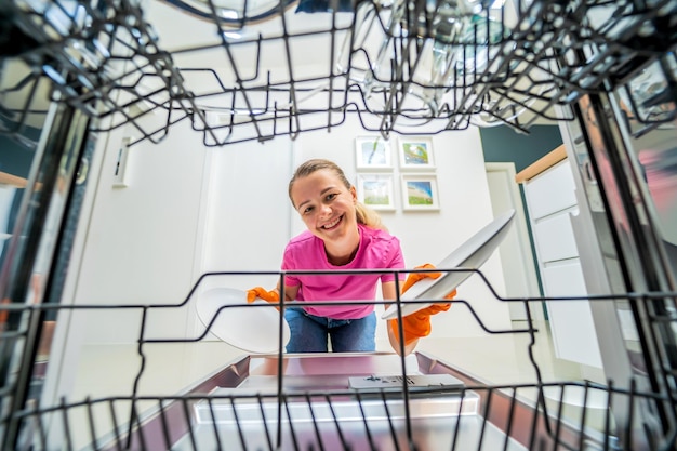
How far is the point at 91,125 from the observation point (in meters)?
0.28

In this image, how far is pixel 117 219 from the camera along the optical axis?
2.13 metres

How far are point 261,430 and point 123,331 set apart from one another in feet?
7.29

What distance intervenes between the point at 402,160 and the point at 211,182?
149 centimetres

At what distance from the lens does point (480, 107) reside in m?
0.35

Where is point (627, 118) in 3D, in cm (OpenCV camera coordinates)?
(26, -10, 27)

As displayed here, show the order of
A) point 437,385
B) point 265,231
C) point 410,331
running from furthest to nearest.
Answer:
point 265,231
point 410,331
point 437,385

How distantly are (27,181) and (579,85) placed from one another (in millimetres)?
470

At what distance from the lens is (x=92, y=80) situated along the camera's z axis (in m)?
0.24

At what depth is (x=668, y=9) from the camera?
8.1 inches

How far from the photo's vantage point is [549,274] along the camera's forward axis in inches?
49.1

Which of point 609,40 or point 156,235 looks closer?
point 609,40

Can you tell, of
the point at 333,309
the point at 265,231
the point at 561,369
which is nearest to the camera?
the point at 333,309

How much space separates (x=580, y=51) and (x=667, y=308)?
0.79 ft

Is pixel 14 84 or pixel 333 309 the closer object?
pixel 14 84

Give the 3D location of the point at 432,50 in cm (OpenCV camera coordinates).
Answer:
(13, -24, 40)

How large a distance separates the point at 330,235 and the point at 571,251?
3.19ft

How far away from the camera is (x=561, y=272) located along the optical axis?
117 cm

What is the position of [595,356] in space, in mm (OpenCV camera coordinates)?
(818, 417, 941)

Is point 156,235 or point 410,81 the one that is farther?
point 156,235

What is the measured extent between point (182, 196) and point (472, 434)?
7.69 ft

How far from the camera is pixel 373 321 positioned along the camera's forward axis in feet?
3.21

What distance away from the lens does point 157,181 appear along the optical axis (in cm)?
222
